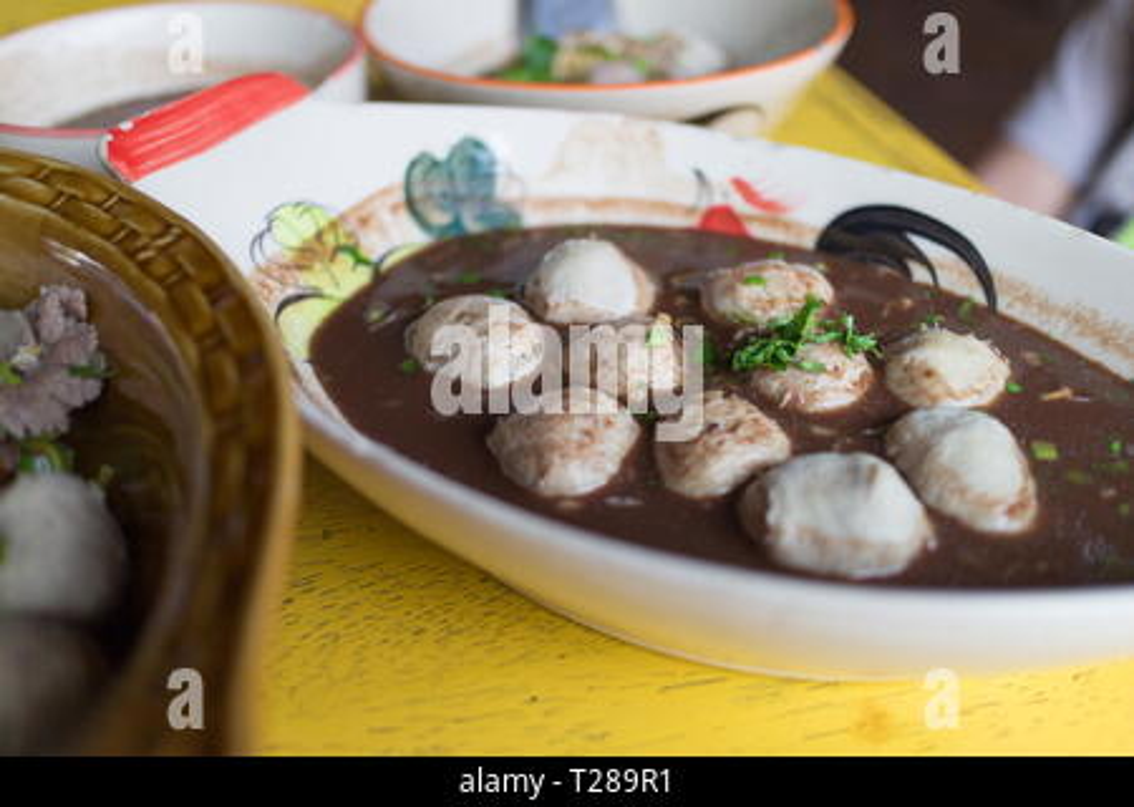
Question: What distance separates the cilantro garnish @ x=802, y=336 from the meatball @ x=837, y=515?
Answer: 5 centimeters

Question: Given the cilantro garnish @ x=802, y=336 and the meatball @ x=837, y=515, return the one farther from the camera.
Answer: the cilantro garnish

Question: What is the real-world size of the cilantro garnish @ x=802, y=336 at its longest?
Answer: 3 centimeters

